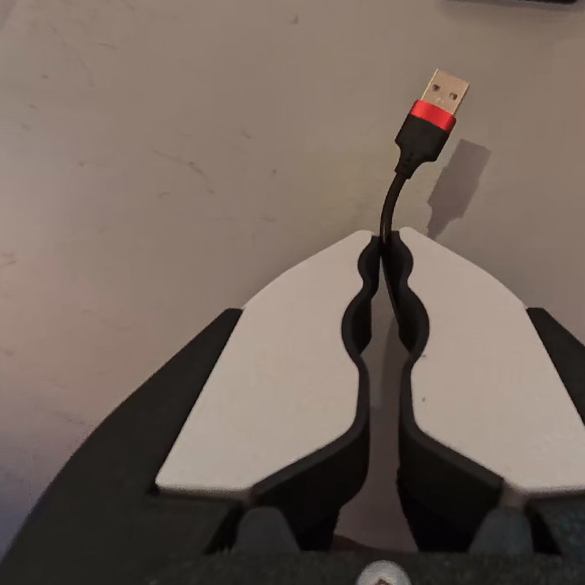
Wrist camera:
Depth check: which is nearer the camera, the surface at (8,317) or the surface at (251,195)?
the surface at (251,195)
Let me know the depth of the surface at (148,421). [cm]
7.9cm
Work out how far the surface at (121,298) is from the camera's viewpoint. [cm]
21.6cm
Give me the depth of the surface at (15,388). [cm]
23.2cm
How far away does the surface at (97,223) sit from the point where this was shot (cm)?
22.7cm
